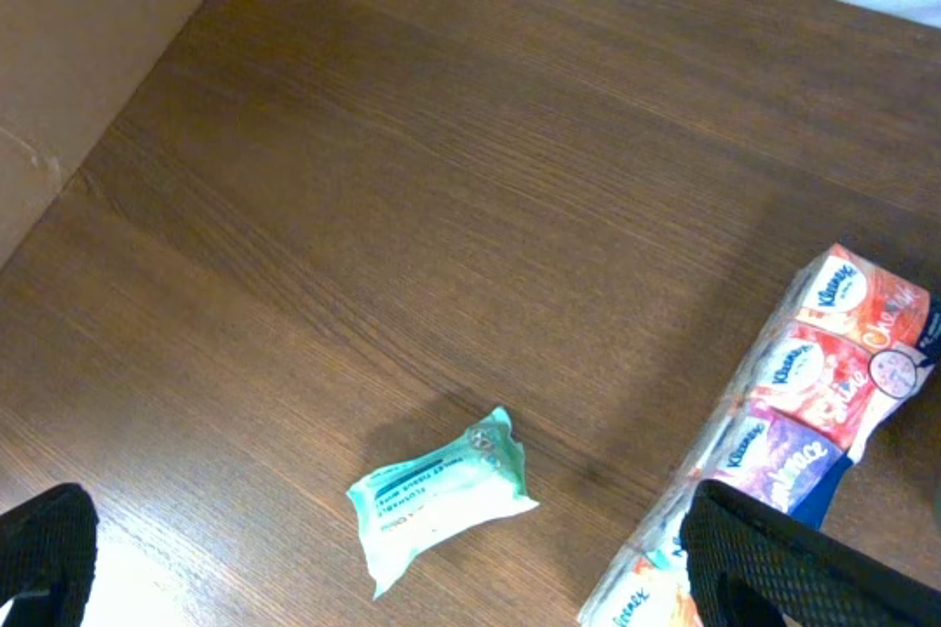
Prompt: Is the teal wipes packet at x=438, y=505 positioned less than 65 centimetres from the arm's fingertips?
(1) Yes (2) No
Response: 1

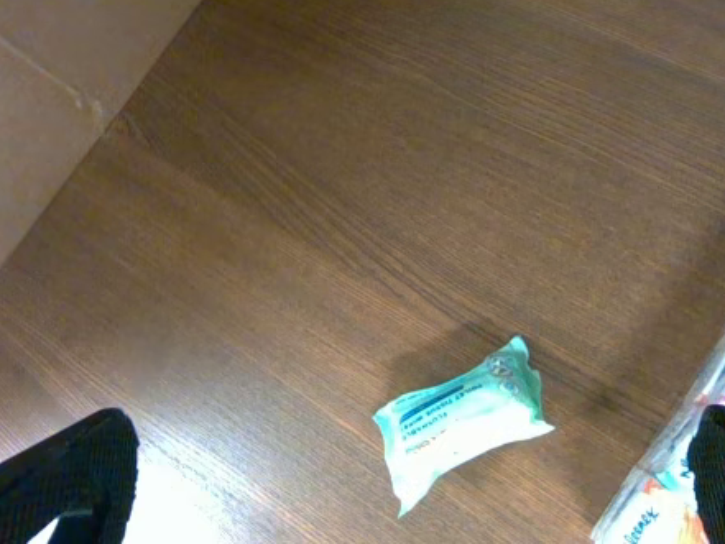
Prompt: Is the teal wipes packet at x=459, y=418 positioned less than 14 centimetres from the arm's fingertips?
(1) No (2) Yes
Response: 1

